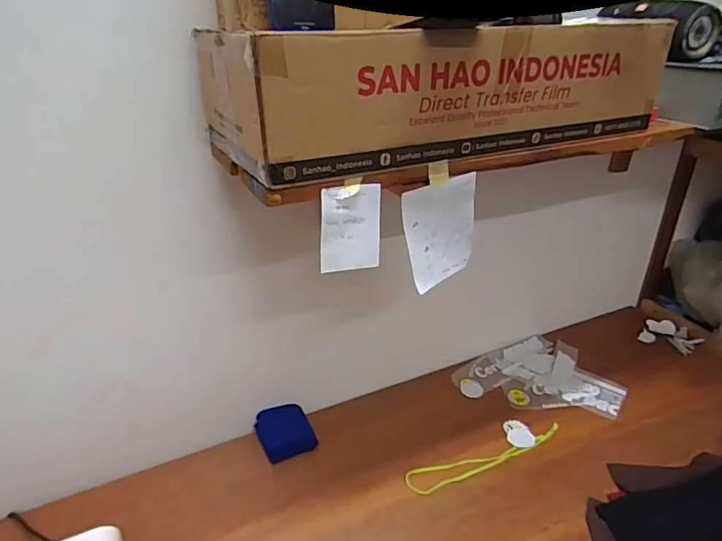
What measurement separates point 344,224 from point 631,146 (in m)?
0.50

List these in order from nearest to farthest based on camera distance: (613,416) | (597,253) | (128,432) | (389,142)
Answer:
(389,142)
(128,432)
(613,416)
(597,253)

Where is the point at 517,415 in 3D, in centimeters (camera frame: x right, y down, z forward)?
(36.7, 34.0, 117.1)

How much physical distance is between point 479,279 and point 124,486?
96.2cm

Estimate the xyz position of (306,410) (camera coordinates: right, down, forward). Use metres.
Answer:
(-0.128, 0.326, 1.158)

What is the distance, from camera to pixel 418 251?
0.68m

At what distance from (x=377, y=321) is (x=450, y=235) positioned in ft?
1.84

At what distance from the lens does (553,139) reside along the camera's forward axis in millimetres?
714

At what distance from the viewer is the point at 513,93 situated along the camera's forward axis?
651 mm

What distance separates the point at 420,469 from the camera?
1020 mm

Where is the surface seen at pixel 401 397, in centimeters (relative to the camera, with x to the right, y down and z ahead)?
(10.0, 31.2, 121.8)

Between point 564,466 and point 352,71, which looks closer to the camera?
point 352,71

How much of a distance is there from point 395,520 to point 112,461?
0.58 meters

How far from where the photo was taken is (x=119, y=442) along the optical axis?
1013 millimetres

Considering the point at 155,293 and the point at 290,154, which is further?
the point at 155,293

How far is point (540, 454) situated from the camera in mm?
1059

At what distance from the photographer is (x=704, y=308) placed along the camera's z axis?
1.42 m

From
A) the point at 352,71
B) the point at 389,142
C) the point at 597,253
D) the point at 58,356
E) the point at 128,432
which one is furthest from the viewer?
the point at 597,253

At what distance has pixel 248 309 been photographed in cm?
112.7

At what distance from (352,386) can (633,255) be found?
36.90 inches

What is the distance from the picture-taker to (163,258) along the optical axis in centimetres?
102.0

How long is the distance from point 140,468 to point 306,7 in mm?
952

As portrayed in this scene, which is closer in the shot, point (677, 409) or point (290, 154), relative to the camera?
point (290, 154)
